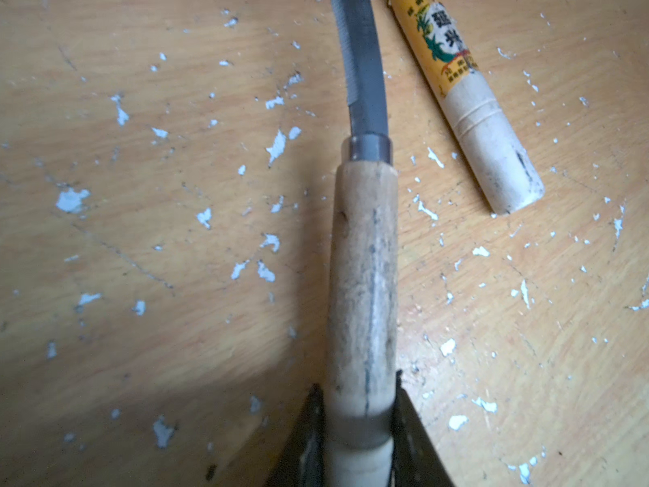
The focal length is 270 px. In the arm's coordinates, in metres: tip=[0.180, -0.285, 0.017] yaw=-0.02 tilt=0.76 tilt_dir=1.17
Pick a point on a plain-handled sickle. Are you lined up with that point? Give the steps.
Plain-handled sickle: pixel (364, 261)
Where the gripper would land if it went straight down: (352, 401)
Gap right in the image ≈ -0.003 m
Gap up in the image ≈ 0.043 m
Image right, in the arm's axes = (cos(yaw), sin(yaw)) = (cos(-0.02), sin(-0.02)) = (1.000, -0.020)
Image up, in the arm's axes = (-sin(yaw), cos(yaw)) = (0.020, 1.000)
Move = gap right × image right + gap up × image up = -0.003 × (1.000, -0.020) + 0.043 × (0.020, 1.000) = (-0.002, 0.043) m
New position = tip + move = (0.180, -0.285) + (-0.002, 0.043) = (0.178, -0.242) m
Distance to move = √((-0.002)² + 0.043²) = 0.043 m
Lined up (within 0.02 m)? 0.043 ≥ 0.02, so no
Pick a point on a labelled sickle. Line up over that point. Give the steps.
Labelled sickle: pixel (480, 121)
Where the gripper would land if it went straight down: (352, 401)
Gap right in the image ≈ 0.064 m
Gap up in the image ≈ 0.113 m
Image right, in the arm's axes = (cos(yaw), sin(yaw)) = (cos(-0.02), sin(-0.02)) = (1.000, -0.020)
Image up, in the arm's axes = (-sin(yaw), cos(yaw)) = (0.020, 1.000)
Move = gap right × image right + gap up × image up = 0.064 × (1.000, -0.020) + 0.113 × (0.020, 1.000) = (0.066, 0.112) m
New position = tip + move = (0.180, -0.285) + (0.066, 0.112) = (0.246, -0.173) m
Distance to move = √(0.066² + 0.112²) = 0.130 m
Lined up before the move (within 0.02 m)? 0.130 ≥ 0.02, so no
